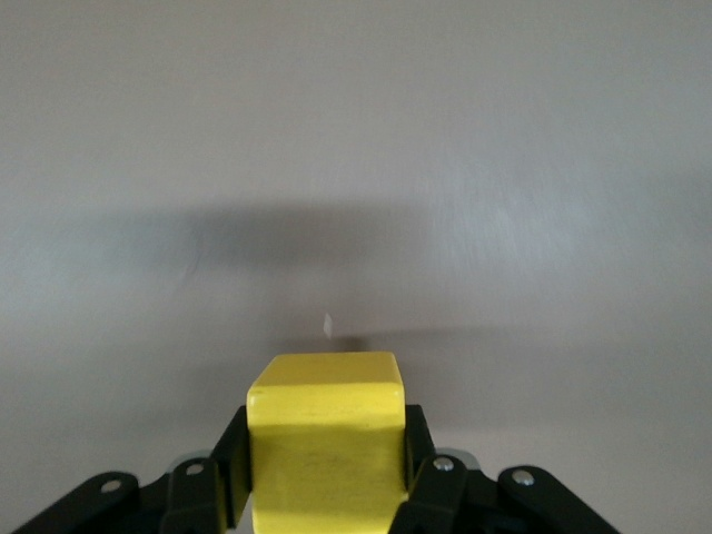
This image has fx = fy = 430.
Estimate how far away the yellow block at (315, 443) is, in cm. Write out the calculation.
Physical size: about 4.8 cm
Edge pixels: (251, 444), (403, 442)
Apparent size = sqrt((403 - 251)^2 + (444 - 442)^2) = 152 px
Depth = focal length * physical size / apparent size = 430 * 4.8 / 152 = 13.6 cm
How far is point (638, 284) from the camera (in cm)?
19.4
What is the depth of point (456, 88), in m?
0.195
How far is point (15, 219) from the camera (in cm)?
21.1
